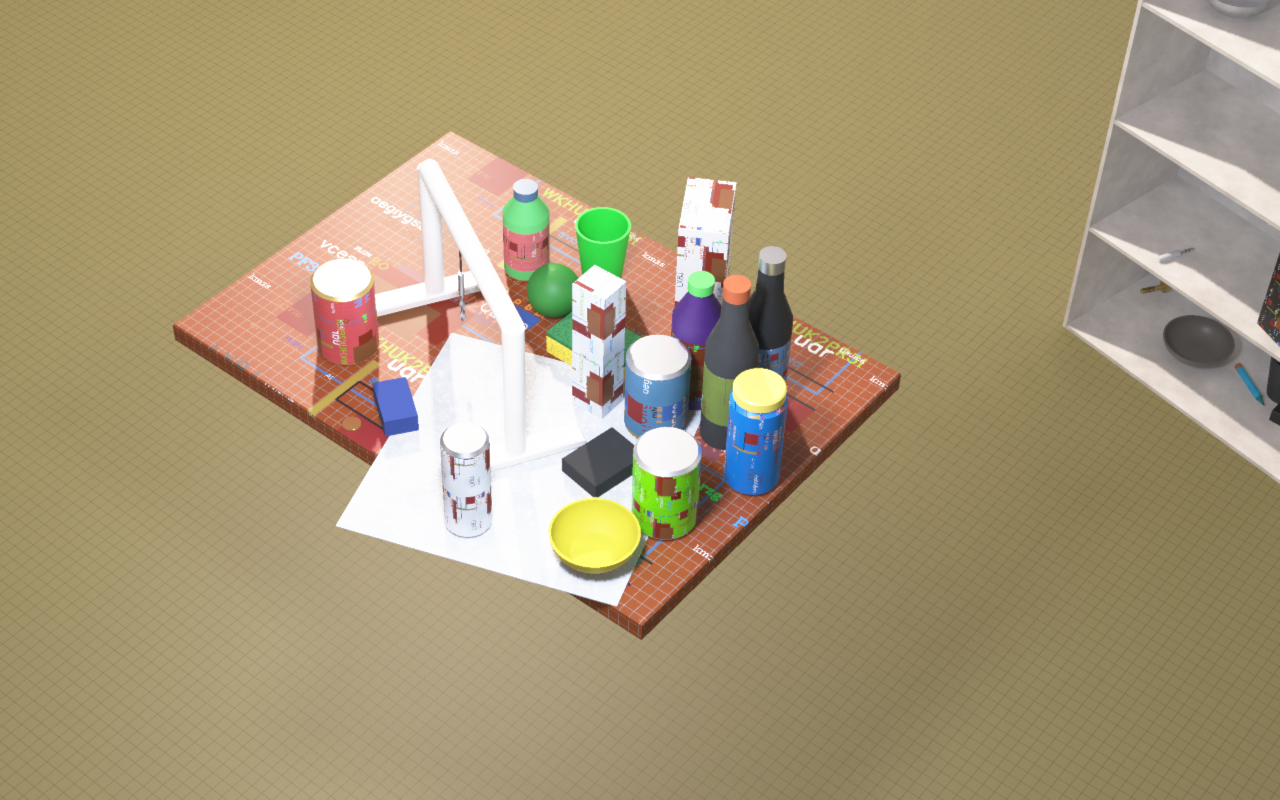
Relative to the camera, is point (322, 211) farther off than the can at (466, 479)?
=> yep
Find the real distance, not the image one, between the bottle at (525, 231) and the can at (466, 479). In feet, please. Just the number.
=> 1.4
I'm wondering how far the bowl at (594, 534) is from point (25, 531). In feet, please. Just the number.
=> 4.9
